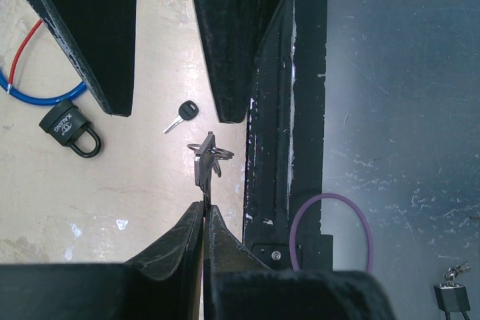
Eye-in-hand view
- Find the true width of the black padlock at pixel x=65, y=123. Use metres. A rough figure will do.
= 0.05
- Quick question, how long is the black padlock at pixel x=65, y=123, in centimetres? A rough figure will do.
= 9
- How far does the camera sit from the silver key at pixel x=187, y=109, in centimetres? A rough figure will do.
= 43
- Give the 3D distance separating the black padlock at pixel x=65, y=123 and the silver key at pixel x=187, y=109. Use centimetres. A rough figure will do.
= 18
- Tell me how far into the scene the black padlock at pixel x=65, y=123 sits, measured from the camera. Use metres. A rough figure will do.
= 0.41
